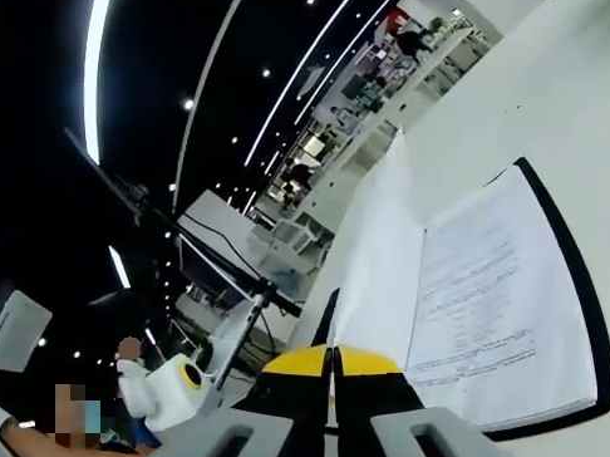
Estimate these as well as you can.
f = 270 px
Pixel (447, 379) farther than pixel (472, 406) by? 4 cm
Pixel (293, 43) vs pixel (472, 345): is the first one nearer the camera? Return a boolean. false
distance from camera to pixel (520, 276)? 17 cm
